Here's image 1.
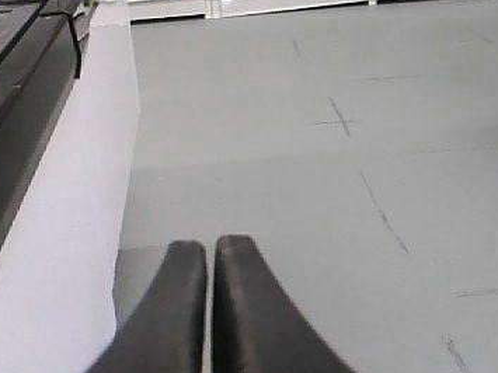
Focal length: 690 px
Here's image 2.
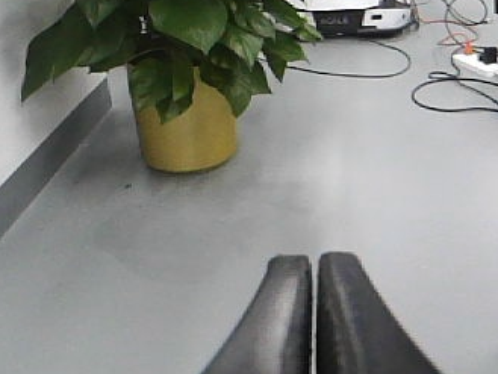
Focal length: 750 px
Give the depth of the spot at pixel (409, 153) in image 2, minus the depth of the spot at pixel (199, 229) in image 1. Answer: 0.35m
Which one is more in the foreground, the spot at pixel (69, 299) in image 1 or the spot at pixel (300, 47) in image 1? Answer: The spot at pixel (69, 299) in image 1
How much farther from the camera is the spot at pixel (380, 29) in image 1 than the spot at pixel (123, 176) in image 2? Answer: 1.25m
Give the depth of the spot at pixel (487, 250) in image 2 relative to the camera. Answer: 1.80m
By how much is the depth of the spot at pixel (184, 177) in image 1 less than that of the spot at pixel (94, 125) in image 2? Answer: 0.39m
